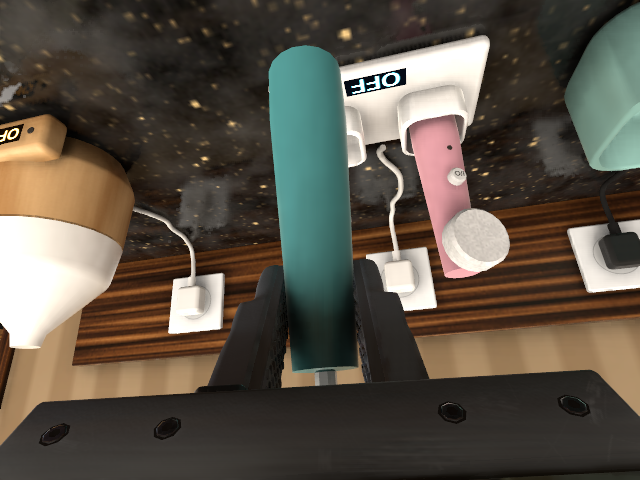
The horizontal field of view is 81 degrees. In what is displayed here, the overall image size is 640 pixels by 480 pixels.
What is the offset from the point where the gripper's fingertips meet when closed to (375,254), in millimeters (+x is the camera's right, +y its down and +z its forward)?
(77, 2, 363)

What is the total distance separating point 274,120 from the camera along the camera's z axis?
16.6 centimetres

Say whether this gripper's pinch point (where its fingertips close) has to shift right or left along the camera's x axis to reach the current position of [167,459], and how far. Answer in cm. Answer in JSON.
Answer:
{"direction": "left", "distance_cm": 2.5}

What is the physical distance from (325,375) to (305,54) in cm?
13.7

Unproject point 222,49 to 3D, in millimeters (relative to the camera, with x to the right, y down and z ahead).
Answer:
(-67, -131, 259)

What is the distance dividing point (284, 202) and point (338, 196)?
22mm

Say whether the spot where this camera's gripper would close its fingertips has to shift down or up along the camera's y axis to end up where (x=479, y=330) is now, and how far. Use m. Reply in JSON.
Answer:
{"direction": "down", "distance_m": 0.095}

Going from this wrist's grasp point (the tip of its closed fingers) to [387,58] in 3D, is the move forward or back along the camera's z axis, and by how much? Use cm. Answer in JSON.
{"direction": "forward", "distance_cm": 10.5}

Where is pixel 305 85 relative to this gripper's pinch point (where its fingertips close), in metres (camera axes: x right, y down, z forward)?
(-0.007, -0.086, 0.001)

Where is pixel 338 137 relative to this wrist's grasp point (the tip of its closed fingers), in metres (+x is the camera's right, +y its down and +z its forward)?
(0.008, -0.062, -0.002)

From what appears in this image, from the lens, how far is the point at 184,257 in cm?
60.5

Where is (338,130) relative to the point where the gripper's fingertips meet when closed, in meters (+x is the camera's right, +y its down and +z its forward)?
(0.008, -0.066, -0.001)

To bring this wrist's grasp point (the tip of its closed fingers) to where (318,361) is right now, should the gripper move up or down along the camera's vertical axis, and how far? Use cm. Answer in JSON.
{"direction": "down", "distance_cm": 2.2}

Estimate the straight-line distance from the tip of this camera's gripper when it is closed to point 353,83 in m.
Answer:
0.178

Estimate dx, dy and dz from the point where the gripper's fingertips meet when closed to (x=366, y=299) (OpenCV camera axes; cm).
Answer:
(1.5, 0.2, -3.5)

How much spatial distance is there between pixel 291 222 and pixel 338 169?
3.0 centimetres

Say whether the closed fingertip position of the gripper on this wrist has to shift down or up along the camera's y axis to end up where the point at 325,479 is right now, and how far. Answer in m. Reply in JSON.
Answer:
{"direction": "down", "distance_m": 0.018}

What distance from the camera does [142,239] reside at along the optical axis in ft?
1.794

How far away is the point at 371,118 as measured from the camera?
0.315 meters

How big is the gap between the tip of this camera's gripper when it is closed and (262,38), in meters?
0.183
